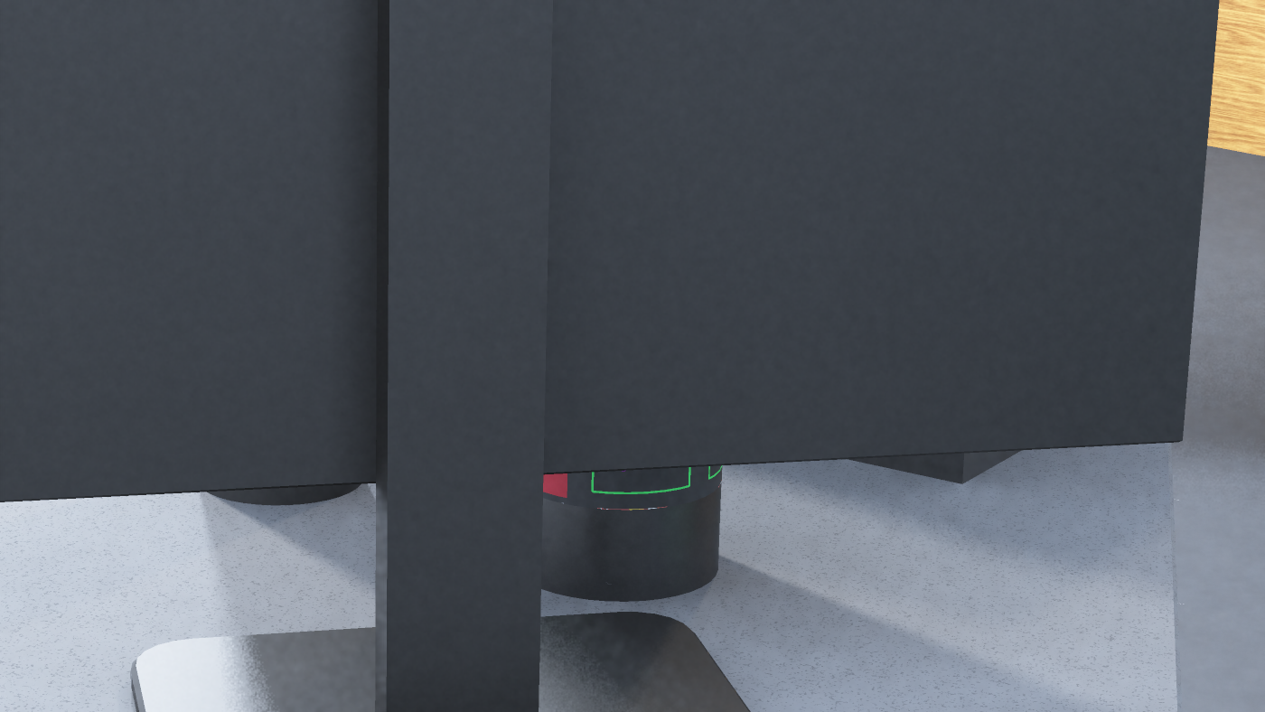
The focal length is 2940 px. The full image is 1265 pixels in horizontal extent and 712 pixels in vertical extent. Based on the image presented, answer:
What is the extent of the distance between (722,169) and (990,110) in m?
0.101

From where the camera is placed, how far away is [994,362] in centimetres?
108.4

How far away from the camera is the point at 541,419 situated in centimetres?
102.0

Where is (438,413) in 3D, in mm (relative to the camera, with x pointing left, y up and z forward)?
(67, -20, 1010)

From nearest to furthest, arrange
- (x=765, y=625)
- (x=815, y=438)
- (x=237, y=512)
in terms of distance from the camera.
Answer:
(x=815, y=438) < (x=765, y=625) < (x=237, y=512)

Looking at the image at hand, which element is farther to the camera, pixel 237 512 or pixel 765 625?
pixel 237 512

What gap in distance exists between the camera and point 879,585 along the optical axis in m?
1.237

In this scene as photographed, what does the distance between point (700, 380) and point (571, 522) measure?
16.6 cm

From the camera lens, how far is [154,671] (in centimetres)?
109.9

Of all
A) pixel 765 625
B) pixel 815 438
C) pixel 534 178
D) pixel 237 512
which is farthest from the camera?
pixel 237 512

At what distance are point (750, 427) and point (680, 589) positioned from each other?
0.169 m

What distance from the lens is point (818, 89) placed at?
103.8 cm

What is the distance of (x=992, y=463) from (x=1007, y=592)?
169mm

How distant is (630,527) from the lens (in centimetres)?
120.2

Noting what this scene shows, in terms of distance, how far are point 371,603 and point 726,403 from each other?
214 mm

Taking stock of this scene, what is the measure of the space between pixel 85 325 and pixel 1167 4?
1.319 feet

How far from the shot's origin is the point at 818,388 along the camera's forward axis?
1.070 metres

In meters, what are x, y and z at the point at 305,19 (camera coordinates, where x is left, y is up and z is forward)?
(0.110, 0.113, 0.988)

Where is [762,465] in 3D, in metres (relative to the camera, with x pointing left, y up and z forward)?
(-0.061, -0.052, 1.388)

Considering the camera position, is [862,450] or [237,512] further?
[237,512]

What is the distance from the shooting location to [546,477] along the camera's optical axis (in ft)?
3.962

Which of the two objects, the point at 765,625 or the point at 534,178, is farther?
the point at 765,625

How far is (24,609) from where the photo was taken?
3.884 feet
